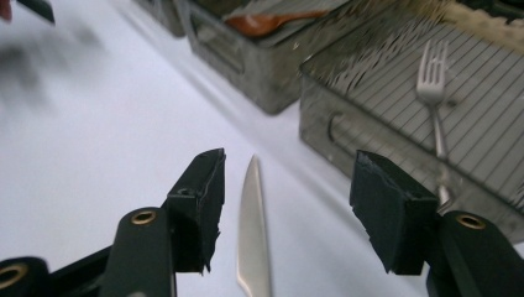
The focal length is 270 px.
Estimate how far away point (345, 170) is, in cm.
20.9
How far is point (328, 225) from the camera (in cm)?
19.3
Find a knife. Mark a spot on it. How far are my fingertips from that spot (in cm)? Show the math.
Where the fingertips would meet: at (282, 164), depth: about 11.2 cm
Knife: at (253, 229), depth: about 19.3 cm
Forward = object depth - fingertip depth = 19.3 - 11.2 = 8.1 cm
Right of the fingertips: about -1.4 cm
Down from the fingertips: about 5.2 cm
Total distance = sqrt(forward^2 + right^2 + down^2) = sqrt(8.1^2 + (-1.4)^2 + 5.2^2) = 9.7 cm
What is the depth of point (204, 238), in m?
0.073
